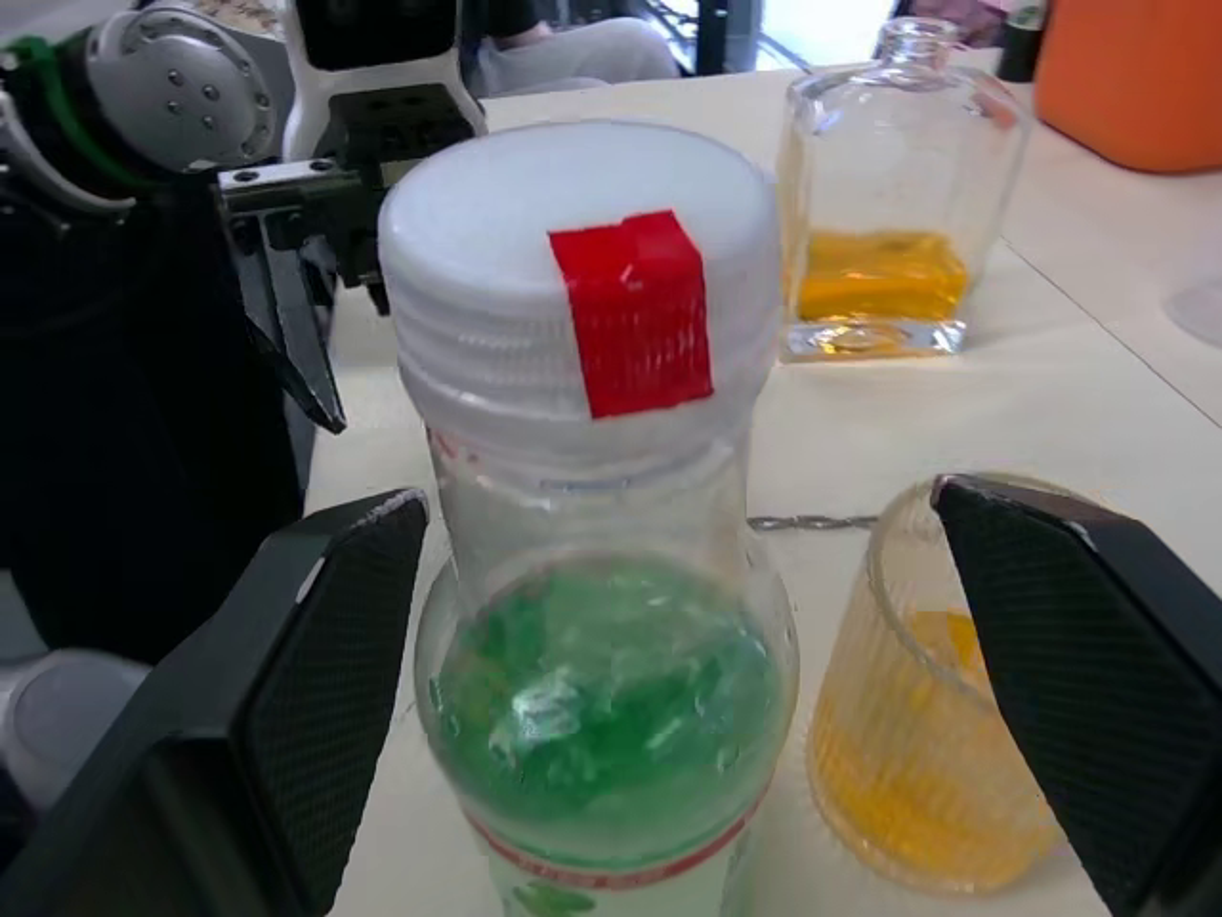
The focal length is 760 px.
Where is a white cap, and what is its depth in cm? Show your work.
Location: (489, 358)
Edge pixels: (391, 308), (778, 280)
Size in pixels = √((778 − 391)² + (308 − 280)²) = 388 px
Actual size ≈ 3.6 cm
Depth = focal length × actual size ÷ size in pixels = 760 × 3.6 ÷ 388 = 7.1 cm
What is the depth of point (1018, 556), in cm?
8.3
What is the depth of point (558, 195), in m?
0.071
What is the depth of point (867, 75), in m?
0.310
